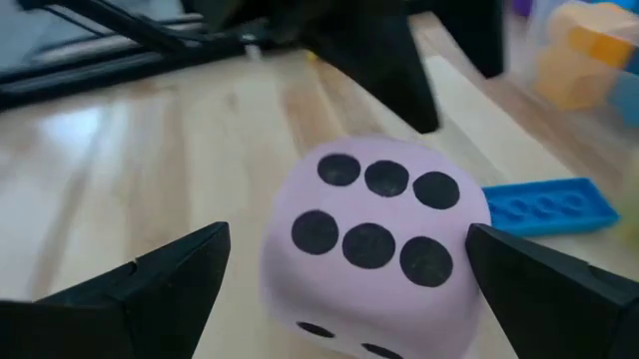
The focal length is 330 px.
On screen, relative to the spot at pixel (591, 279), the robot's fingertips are higher.
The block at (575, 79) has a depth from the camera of 254 mm.
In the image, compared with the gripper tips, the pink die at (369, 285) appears lower.
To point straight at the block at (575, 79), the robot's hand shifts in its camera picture up.
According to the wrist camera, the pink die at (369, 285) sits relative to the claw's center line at 10 mm down.
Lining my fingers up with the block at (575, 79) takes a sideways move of 189 mm to the right.
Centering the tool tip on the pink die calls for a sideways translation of 4 mm to the right.
